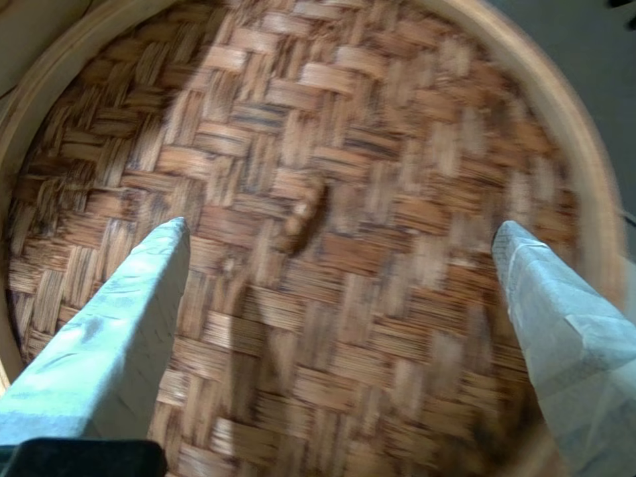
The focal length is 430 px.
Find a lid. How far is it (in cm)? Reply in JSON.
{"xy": [305, 119], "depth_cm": 17.9}
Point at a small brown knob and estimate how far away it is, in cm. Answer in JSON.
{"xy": [302, 218], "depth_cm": 16.8}
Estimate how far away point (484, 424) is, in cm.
16.0
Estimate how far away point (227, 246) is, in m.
0.168
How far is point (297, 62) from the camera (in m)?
0.188
